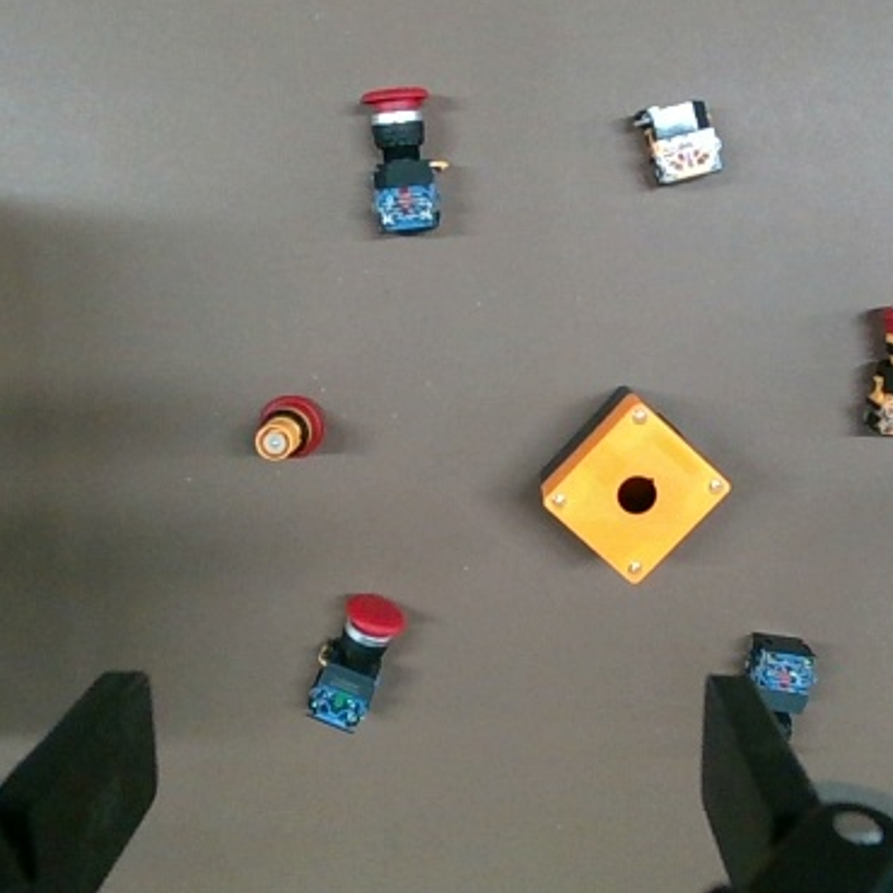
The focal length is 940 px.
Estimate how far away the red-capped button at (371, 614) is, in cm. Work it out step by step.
Real span ~ 3.7 cm
Edge pixels: (348, 603), (402, 630)
Span in the image = sqrt((402 - 348)**2 + (630 - 603)**2) = 60 px
Distance from the camera = focal length * real span / span in the image = 940 * 3.7 / 60 = 58.0 cm
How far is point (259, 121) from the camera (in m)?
0.538
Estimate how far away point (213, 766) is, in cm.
60.5
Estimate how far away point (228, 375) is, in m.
0.562
